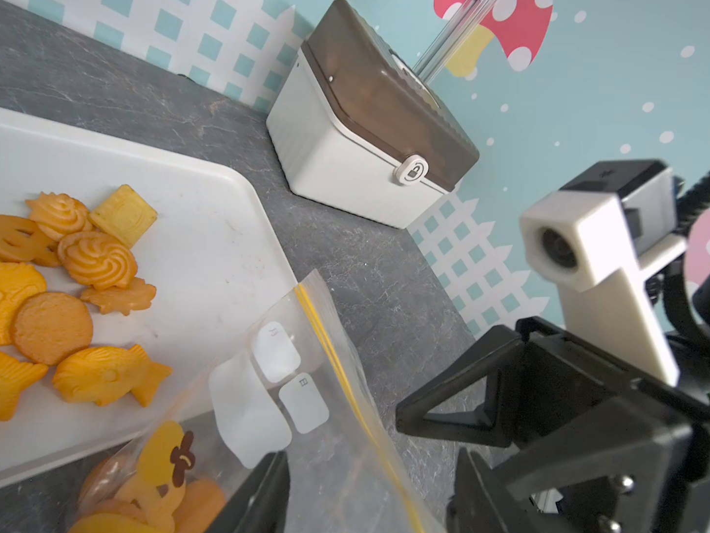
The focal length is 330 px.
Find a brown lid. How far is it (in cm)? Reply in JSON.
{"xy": [388, 108], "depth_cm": 44.8}
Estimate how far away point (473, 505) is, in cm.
8.1
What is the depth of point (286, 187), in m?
0.514
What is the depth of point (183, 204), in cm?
35.0
